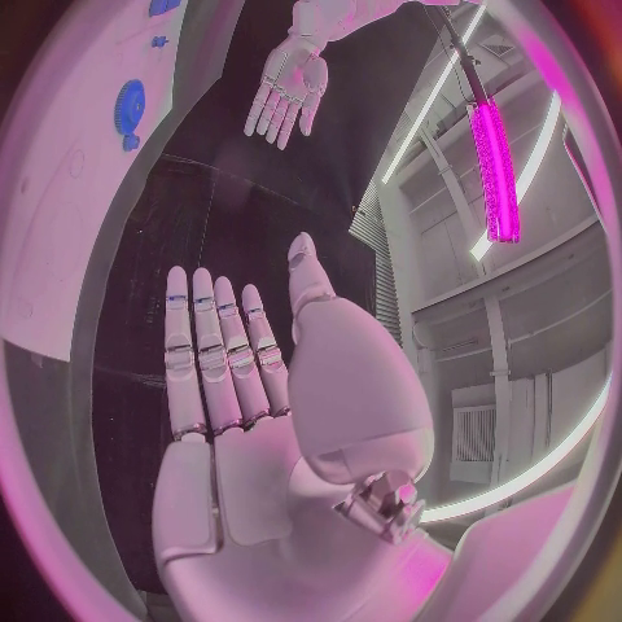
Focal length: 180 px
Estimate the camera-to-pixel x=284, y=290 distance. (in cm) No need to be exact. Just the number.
78
